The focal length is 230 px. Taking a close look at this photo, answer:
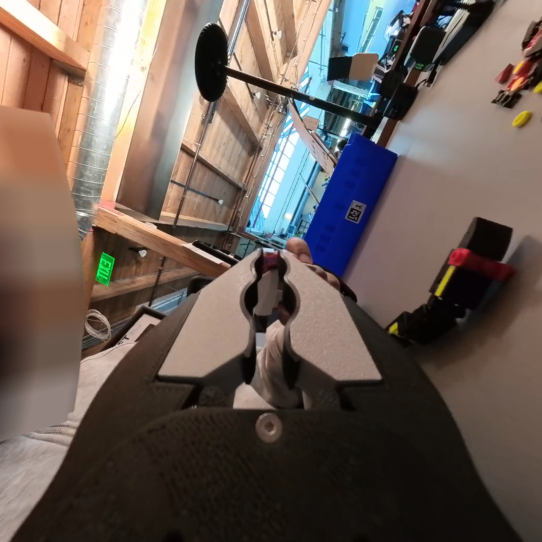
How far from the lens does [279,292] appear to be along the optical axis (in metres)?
0.17

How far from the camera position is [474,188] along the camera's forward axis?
0.15 meters

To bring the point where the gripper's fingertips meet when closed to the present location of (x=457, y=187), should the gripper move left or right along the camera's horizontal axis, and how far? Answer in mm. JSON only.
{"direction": "right", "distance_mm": 144}

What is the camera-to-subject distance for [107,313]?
11.939 feet

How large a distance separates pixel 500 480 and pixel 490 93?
0.881 feet

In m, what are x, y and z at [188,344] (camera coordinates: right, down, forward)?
(-0.027, 0.024, 0.073)

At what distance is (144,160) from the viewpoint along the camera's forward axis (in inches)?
92.30

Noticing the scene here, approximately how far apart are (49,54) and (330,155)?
8.291 feet

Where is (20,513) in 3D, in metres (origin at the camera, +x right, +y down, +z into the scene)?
(-0.177, 0.171, 0.160)

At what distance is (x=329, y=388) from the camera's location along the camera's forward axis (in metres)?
0.06

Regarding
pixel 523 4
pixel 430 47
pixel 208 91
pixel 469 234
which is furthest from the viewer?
pixel 208 91

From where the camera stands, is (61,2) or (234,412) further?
(61,2)

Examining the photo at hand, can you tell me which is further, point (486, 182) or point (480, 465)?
point (486, 182)

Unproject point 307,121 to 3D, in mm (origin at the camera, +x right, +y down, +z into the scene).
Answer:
(683, -2799, 4251)

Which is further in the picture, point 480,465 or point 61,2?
point 61,2

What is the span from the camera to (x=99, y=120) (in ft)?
5.77

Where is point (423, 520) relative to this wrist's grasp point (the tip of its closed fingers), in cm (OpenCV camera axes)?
(2.6, 5.7, -11.4)

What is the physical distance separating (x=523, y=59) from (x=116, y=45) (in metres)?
2.47

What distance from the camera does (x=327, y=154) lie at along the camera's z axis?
3.737ft

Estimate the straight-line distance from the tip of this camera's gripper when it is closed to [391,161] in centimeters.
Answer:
42.5

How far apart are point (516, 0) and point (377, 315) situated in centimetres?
33.4

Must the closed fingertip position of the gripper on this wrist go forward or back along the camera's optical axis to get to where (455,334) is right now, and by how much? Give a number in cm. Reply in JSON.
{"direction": "back", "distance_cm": 3.9}

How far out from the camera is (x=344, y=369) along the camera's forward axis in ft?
0.22

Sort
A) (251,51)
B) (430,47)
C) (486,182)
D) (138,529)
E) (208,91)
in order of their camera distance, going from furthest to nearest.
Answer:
(251,51) → (208,91) → (430,47) → (486,182) → (138,529)

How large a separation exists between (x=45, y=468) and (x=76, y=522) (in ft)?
0.82

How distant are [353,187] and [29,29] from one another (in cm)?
253.4

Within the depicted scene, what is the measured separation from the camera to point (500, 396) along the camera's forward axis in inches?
3.22
